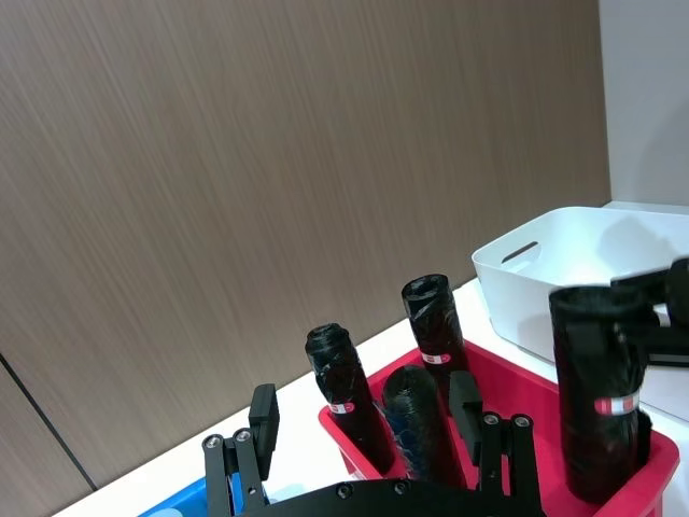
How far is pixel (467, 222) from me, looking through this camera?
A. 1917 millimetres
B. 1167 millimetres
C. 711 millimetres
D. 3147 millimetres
C
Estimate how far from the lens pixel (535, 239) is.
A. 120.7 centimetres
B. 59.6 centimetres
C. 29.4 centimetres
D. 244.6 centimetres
B
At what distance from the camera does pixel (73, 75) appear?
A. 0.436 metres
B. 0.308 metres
A
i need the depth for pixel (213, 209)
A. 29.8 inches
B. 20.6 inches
B
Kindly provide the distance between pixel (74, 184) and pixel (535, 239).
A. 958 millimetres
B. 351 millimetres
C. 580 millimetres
C
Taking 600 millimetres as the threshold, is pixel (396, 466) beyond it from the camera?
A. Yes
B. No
B
